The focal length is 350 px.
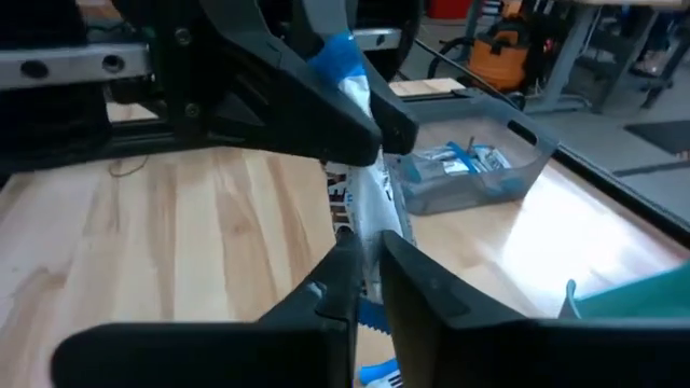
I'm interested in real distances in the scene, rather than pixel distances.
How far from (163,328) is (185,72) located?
0.327ft

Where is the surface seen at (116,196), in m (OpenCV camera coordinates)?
(-0.263, 0.007, 0.405)

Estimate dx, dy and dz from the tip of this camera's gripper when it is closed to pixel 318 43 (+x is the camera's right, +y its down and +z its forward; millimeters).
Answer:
(-19, -70, 14)

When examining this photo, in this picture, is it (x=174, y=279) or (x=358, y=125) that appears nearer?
(x=358, y=125)

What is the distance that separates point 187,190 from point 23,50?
1.099 ft

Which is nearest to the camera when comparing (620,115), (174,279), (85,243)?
(174,279)

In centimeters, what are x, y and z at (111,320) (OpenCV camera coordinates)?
(-18.8, 10.5, 28.3)

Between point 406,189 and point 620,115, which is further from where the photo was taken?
point 620,115

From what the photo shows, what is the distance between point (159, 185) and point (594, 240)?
51.2cm

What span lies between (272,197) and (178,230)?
10.8 centimetres

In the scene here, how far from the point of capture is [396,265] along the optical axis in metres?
0.086

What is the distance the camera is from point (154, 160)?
1.535ft

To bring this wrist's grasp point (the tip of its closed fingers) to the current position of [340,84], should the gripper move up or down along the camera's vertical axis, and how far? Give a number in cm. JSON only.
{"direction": "up", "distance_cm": 5.0}

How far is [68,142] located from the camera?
0.398ft

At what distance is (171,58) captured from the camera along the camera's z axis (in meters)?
0.108

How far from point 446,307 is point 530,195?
1.488 feet

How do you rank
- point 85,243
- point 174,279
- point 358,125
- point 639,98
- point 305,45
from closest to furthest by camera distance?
point 358,125
point 305,45
point 174,279
point 85,243
point 639,98

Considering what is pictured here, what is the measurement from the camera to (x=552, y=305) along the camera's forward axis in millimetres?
320

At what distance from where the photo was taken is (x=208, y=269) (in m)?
0.329

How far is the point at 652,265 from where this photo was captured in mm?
368

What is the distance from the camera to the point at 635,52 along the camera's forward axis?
2643 mm

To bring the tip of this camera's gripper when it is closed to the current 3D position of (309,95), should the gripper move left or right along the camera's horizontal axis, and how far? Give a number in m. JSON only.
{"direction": "left", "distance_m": 0.020}

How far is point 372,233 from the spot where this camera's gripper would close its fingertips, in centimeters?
0.6

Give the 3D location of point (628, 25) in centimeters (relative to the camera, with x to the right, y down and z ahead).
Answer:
(214.7, -125.0, 263.1)

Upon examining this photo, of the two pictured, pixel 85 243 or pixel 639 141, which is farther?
pixel 639 141

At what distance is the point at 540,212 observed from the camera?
0.428 metres
